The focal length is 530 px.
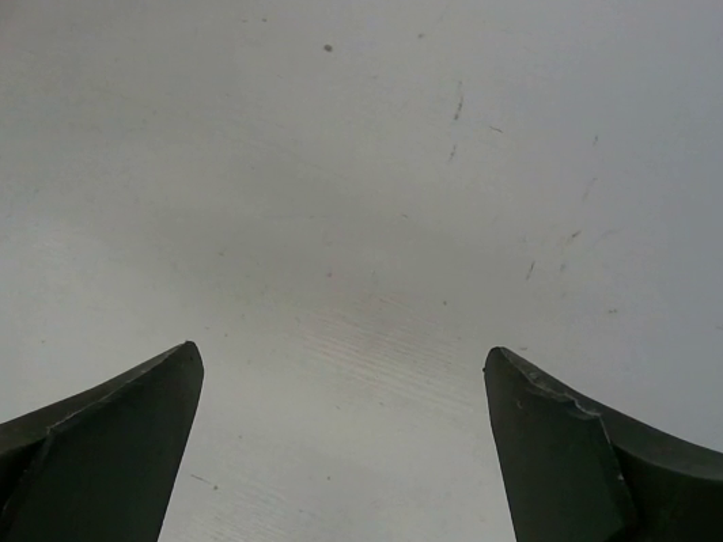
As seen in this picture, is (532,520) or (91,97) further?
(91,97)

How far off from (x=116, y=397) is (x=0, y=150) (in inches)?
15.03

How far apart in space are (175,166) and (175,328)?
0.12 m

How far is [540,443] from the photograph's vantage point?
103mm

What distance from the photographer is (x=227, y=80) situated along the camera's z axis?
1.348 feet

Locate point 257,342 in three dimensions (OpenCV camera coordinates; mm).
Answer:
(-70, 49, 358)

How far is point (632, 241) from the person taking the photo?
1.254 ft

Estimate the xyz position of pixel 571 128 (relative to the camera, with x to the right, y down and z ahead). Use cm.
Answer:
(15.9, -10.8, 40.6)

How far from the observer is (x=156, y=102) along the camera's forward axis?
405mm

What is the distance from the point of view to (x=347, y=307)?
1.200ft

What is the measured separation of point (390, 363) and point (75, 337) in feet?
0.70

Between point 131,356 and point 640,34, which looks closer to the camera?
point 131,356

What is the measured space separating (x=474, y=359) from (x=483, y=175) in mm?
135

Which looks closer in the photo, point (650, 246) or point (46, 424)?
point (46, 424)

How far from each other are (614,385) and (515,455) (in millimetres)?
274

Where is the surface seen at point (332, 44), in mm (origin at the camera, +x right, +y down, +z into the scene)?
(-23, -175, 421)

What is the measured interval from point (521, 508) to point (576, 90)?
1.243 ft

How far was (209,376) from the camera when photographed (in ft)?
1.16

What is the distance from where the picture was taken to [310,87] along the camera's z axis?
0.41 meters

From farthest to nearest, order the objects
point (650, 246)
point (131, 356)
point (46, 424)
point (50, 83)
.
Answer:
point (50, 83), point (650, 246), point (131, 356), point (46, 424)

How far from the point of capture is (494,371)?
14.2 cm

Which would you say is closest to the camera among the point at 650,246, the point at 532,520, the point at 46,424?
the point at 46,424

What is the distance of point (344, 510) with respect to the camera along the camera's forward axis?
330 millimetres
